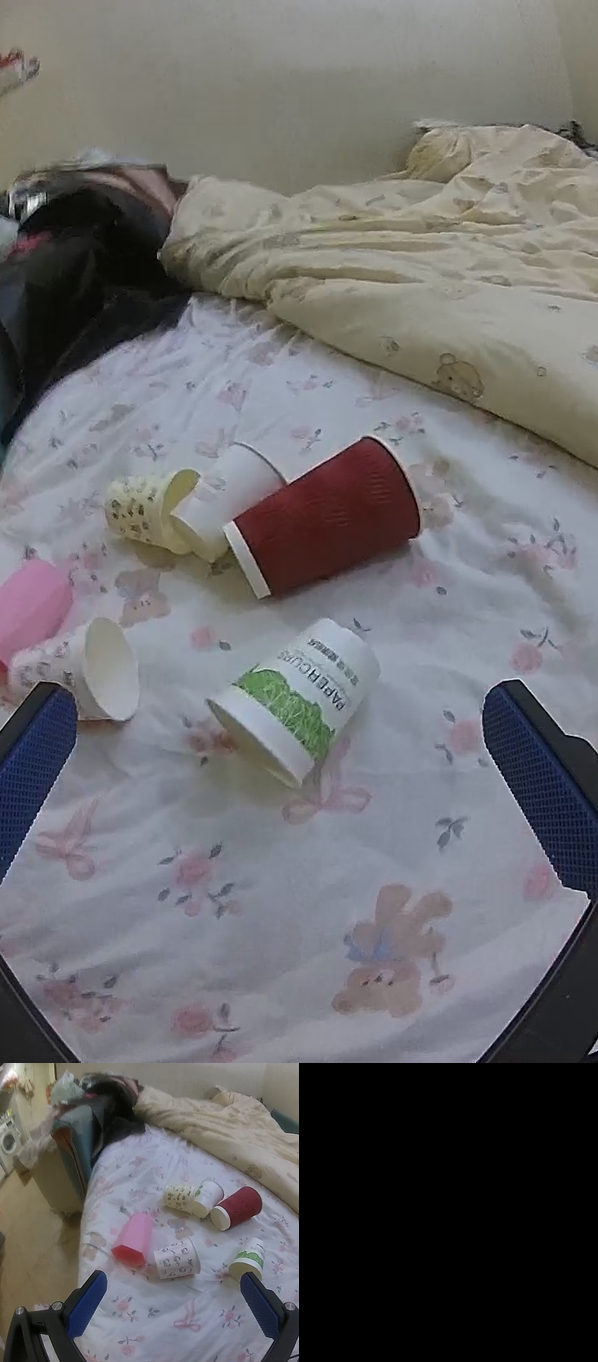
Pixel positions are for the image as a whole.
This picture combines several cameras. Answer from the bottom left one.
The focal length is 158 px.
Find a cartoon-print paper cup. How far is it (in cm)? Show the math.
Pixel: (176, 1263)
Endpoints: (156, 1266), (197, 1254)
Apparent span = √((197 - 156)² + (1266 - 1254)²) = 43 px
Real span ≈ 7.1 cm
Depth = focal length × real span / apparent span = 158 × 7.1 / 43 = 26.1 cm
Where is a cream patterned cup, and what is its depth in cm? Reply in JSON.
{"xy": [179, 1196], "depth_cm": 34.9}
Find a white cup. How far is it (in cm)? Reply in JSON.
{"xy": [207, 1198], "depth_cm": 35.2}
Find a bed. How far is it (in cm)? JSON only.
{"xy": [172, 1332], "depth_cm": 22.5}
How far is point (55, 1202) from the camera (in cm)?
72.4
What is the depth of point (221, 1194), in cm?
37.3
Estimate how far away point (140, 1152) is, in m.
0.522
